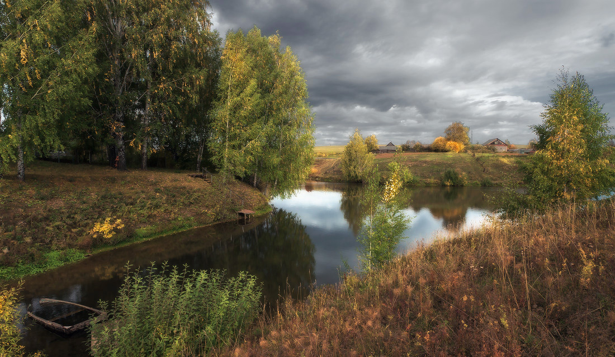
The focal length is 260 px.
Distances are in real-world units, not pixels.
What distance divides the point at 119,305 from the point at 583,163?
22.0 meters

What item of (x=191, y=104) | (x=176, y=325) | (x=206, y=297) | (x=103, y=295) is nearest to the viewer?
(x=176, y=325)

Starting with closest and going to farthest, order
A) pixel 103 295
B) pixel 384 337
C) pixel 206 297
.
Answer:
1. pixel 384 337
2. pixel 206 297
3. pixel 103 295

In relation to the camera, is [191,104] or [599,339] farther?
[191,104]

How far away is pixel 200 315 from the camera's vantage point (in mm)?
7340

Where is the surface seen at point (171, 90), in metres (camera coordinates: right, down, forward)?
(-12.61, -8.16, 23.94)

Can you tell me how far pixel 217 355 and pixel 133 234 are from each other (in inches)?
576

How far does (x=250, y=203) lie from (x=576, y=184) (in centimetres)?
2480

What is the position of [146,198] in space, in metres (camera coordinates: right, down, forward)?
(-12.37, 1.53, 19.88)

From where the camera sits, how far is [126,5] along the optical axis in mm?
21609

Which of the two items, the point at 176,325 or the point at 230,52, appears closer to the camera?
the point at 176,325

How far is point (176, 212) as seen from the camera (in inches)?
816

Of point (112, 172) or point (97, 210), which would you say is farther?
point (112, 172)

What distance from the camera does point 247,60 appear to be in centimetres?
2623

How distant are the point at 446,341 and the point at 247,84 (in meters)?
26.5

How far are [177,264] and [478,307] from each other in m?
14.0

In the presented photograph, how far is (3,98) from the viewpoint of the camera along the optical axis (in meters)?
14.6

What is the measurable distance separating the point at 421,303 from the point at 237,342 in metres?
4.51

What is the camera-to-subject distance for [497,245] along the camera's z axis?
7.47m

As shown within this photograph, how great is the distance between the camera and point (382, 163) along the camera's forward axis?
74125 mm

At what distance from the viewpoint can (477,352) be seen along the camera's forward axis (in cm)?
384

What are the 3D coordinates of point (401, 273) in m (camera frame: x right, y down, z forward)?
(2.74, 2.79, 7.55)

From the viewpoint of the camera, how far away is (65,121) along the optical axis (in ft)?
56.8
